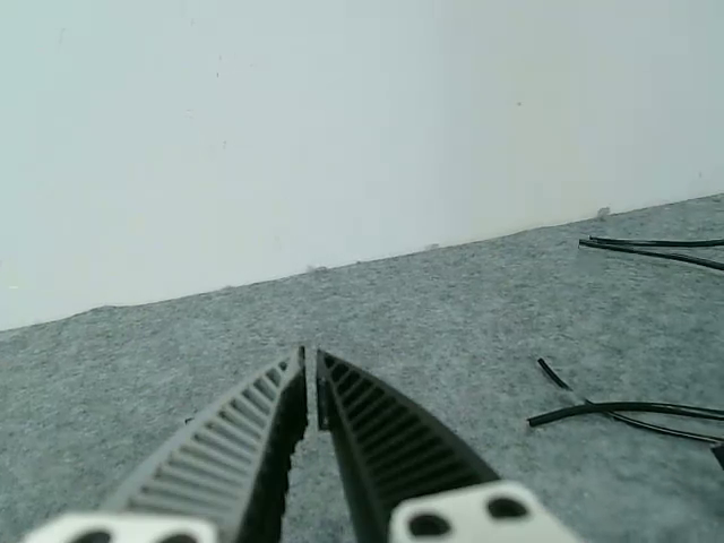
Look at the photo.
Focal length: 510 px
depth of pixel [122, 104]
In m, please. Use a full sentence.
Answer: From the viewpoint of this photo, pixel [122, 104] is 0.384 meters away.
Which one is closer to the lens, pixel [177, 281] or pixel [428, 344], in this image? Use a full sentence.
Answer: When pixel [177, 281] and pixel [428, 344] are compared by distance to the camera, the closer is pixel [428, 344].
Where along the depth axis is pixel [447, 407], counting from the camera in m? Use a full sentence.
Answer: Seen from the camera, pixel [447, 407] lies at a depth of 0.308 meters.
Depth estimate for pixel [656, 431], please. In m, please. Use a full sentence.
Answer: Pixel [656, 431] sits 0.280 meters from the camera.
What is the depth value of pixel [96, 359] in m? Use a full sentence.
Answer: Pixel [96, 359] is at a depth of 0.382 meters.
